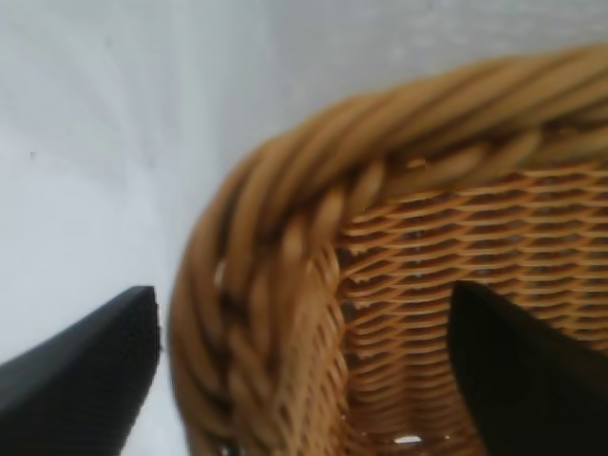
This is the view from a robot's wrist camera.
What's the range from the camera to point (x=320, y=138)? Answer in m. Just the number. 0.129
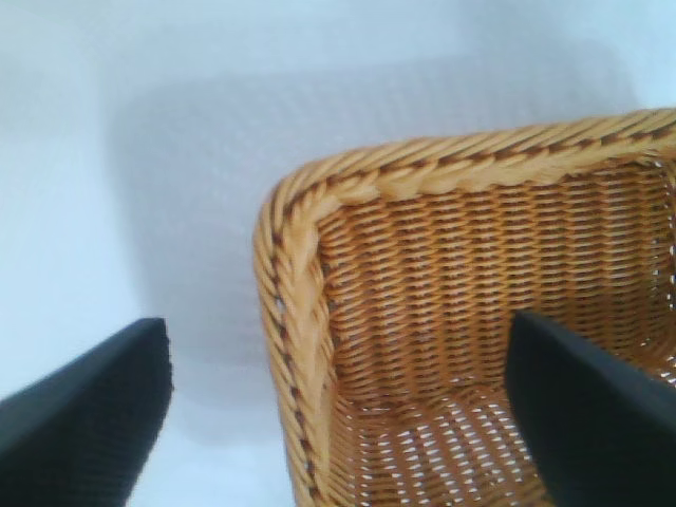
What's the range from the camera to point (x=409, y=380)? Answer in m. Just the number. 0.305
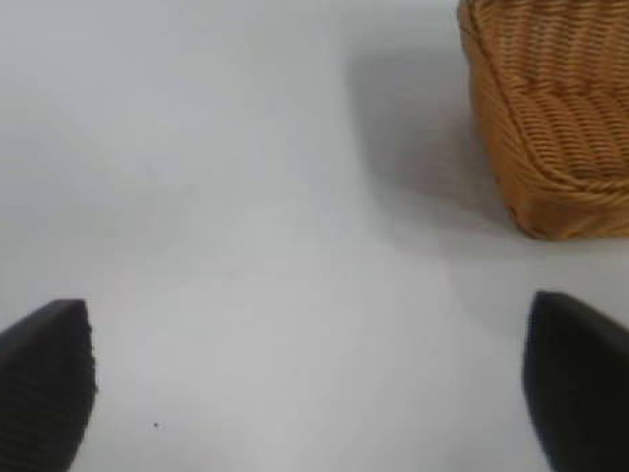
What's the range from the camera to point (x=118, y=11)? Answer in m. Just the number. 0.536
